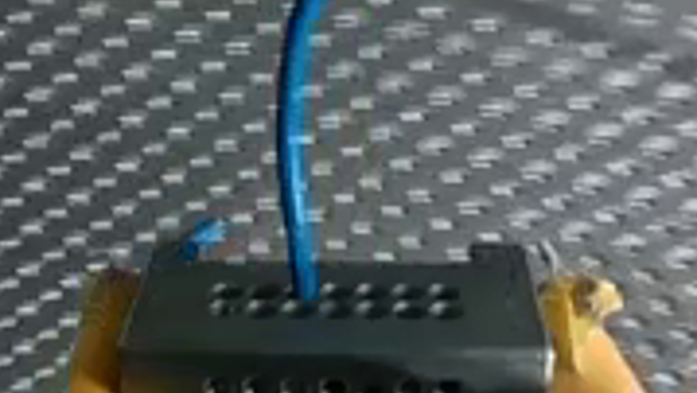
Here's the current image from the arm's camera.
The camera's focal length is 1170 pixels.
distance from camera to the point at (329, 9):
46.4 centimetres
the point at (220, 44) depth value:
47.8 centimetres
lens-to-point at (562, 60) distance:
45.2 centimetres
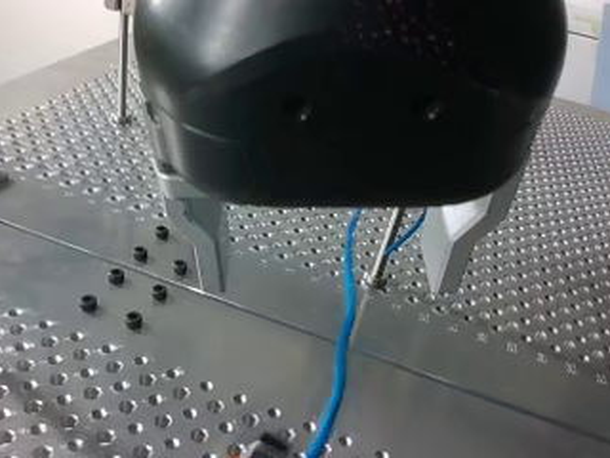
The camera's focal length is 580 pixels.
distance from camera to the thin post near (384, 250):
41.6 centimetres
the point at (443, 348) depth value:
38.1 centimetres
lens-to-point at (363, 216) distance:
50.4 centimetres
